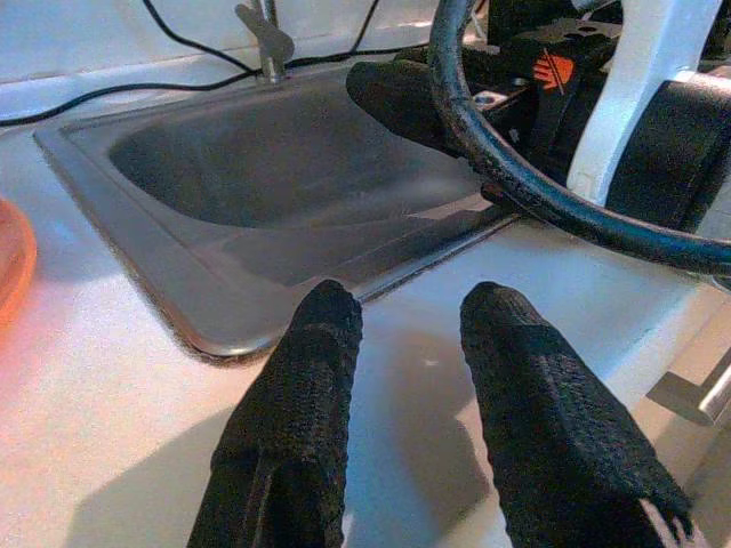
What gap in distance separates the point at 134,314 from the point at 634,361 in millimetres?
163

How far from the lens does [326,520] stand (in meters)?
0.060

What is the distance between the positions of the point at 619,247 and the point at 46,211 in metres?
0.289

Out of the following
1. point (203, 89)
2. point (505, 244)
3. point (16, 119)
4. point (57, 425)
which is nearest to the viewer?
point (57, 425)

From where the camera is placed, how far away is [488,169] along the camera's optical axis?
7.9cm

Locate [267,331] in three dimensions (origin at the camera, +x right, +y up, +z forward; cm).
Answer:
(-3.0, -1.7, 14.6)

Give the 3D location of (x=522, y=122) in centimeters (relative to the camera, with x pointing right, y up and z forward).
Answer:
(5.2, 5.2, 15.1)

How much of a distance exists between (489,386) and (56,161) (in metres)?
0.369

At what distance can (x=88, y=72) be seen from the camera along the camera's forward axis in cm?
46.8

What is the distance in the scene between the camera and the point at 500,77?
153 mm

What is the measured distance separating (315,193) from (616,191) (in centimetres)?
47.8

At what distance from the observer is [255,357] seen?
14.1 cm

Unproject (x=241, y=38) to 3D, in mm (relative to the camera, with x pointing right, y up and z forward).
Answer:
(-145, 285, 543)

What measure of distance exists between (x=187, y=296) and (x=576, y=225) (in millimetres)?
136

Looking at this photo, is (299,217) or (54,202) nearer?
(54,202)

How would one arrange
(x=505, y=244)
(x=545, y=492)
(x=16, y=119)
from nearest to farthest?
(x=545, y=492) → (x=505, y=244) → (x=16, y=119)

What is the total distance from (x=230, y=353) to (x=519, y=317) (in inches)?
3.60

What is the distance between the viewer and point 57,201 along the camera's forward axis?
0.272m

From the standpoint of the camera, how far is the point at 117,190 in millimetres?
272

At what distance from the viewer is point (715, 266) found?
0.073m

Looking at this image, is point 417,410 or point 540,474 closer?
point 540,474

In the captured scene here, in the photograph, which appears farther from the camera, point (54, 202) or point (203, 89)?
point (203, 89)

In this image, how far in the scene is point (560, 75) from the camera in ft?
0.451
